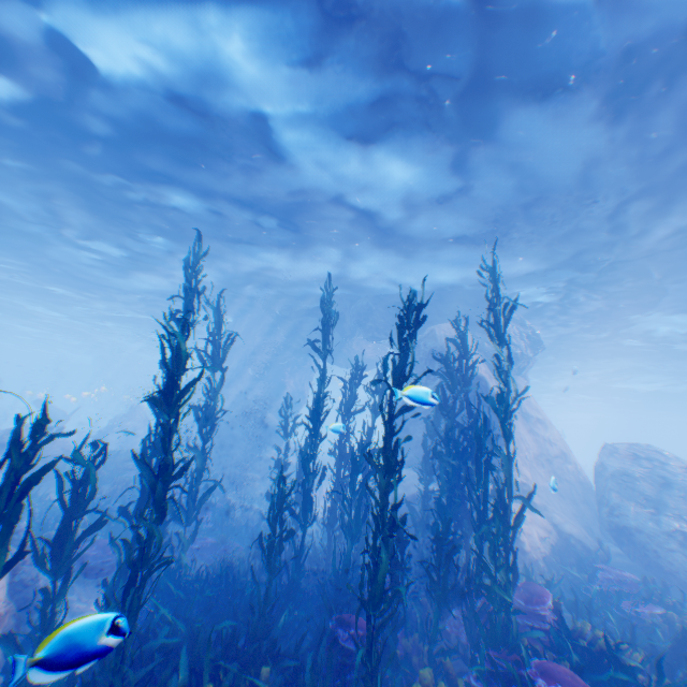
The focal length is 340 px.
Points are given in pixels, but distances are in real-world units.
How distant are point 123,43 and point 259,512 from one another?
17764 millimetres

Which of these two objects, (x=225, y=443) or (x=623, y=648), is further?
(x=225, y=443)

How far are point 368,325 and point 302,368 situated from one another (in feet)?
32.4

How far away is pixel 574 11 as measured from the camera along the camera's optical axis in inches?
260

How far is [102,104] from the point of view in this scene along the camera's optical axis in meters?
9.85

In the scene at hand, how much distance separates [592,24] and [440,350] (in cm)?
1065

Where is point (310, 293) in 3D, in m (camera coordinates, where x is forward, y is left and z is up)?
(21.58, 2.06, 3.14)

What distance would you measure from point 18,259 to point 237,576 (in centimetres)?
2477

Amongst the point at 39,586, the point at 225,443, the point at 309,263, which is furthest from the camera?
the point at 225,443

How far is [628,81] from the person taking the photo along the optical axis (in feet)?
25.2

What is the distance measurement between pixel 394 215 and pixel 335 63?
5.80 meters

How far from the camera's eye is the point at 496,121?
8.98m

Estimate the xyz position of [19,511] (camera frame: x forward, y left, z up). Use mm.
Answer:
(3809, 3588, -1863)

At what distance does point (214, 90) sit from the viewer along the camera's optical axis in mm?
9047

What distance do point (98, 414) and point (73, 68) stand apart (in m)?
63.2

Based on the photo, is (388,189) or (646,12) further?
(388,189)

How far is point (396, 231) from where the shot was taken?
14.2 metres

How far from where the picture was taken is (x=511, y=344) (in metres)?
17.9

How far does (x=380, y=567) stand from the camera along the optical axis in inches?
184

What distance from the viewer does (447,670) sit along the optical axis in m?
5.67

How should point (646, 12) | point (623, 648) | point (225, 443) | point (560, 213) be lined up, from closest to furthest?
1. point (623, 648)
2. point (646, 12)
3. point (560, 213)
4. point (225, 443)

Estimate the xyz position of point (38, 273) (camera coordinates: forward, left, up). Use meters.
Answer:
(23.56, 20.95, 4.82)

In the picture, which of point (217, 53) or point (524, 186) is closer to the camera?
point (217, 53)
